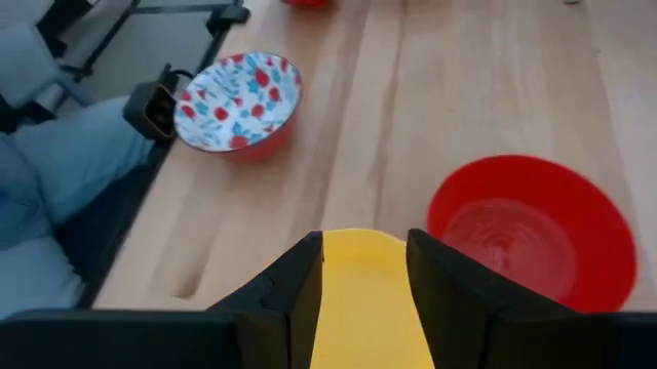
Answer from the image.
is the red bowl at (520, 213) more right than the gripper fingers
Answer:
yes
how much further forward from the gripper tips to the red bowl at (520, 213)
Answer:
0.132 m
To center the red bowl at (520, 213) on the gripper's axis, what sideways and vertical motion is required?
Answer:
0.135 m right / 0.052 m down
